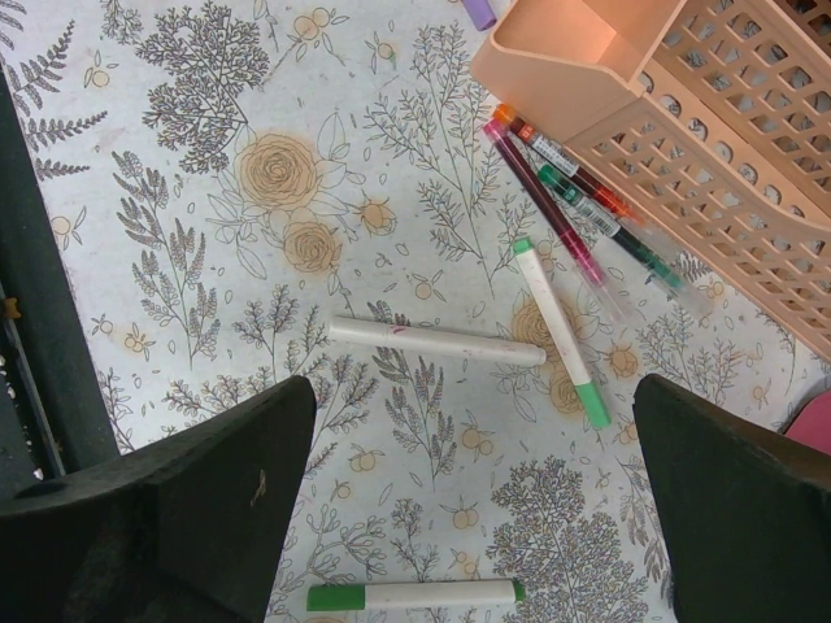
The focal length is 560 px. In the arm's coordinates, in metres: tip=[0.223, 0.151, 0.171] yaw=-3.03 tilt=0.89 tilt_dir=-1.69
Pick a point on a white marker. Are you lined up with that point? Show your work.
White marker: at (392, 336)
Spot straight below the gripper: (396, 348)
Gap right in the picture ≈ -0.002 m
Gap up in the picture ≈ 0.006 m
Picture right, in the arm's axes = (cos(yaw), sin(yaw)) = (cos(-3.03), sin(-3.03)) = (-0.994, -0.111)
Picture up, in the arm's axes = (-sin(yaw), cos(yaw)) = (0.111, -0.994)
Move = gap right * picture right + gap up * picture up = -0.002 * (-0.994, -0.111) + 0.006 * (0.111, -0.994) = (0.003, -0.006) m
New position = tip + move = (0.223, 0.151) + (0.003, -0.006) = (0.226, 0.145) m
Length of the move = sqrt(0.003^2 + (-0.006)^2) = 0.007 m
Lined up (within 0.02 m)? 0.007 < 0.02, so yes
